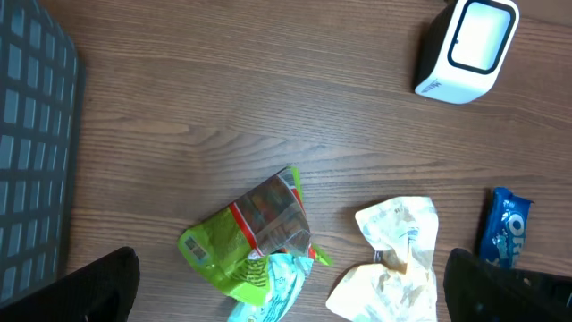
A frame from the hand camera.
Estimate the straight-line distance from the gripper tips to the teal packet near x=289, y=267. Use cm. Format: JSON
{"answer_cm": 26.2}
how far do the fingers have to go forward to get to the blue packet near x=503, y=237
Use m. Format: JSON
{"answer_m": 0.251}
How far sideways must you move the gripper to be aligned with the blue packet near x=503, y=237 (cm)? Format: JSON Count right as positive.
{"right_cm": 30.9}
